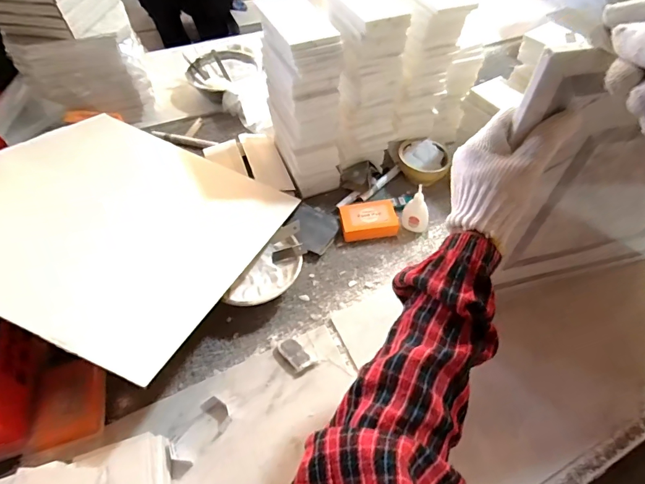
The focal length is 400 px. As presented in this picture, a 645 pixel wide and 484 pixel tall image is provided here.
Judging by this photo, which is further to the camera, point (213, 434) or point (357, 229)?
point (357, 229)

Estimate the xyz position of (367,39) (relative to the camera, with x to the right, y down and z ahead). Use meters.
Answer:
(0.065, -0.283, 0.558)

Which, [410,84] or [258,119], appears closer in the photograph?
[410,84]

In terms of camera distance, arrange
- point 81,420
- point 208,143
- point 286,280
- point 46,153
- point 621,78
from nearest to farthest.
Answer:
point 621,78
point 81,420
point 286,280
point 46,153
point 208,143

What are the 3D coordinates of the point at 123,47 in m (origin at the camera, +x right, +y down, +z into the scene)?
(-0.354, -0.351, 0.755)

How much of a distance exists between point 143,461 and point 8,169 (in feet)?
1.482

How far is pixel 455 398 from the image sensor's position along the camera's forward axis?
0.279m

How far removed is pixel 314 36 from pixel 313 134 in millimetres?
147

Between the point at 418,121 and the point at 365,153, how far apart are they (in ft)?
0.391

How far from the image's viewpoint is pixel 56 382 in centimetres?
48.4

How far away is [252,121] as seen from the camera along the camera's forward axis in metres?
0.854

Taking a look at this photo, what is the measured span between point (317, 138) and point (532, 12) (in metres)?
0.945

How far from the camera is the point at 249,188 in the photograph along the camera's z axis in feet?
2.280

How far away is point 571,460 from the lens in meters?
0.462

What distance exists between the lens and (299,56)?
0.548m

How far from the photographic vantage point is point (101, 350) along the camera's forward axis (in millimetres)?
414

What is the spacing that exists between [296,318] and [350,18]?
436mm

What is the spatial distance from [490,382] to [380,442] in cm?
32.4

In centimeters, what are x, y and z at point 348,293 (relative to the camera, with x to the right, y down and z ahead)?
(4.2, 7.8, 61.8)

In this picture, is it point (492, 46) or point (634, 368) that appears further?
point (492, 46)

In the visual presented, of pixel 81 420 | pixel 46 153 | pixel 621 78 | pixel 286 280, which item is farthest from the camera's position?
pixel 46 153

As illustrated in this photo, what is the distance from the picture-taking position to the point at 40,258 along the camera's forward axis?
50.7cm

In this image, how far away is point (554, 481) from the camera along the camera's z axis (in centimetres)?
45.3
